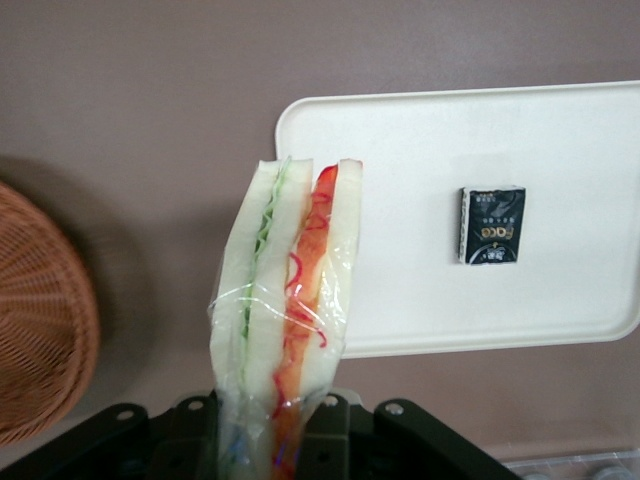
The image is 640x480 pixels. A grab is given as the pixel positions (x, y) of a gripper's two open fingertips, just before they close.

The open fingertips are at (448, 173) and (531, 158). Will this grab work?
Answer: No

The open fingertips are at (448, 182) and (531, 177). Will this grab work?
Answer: No

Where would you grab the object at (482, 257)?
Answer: [[449, 224], [527, 223]]

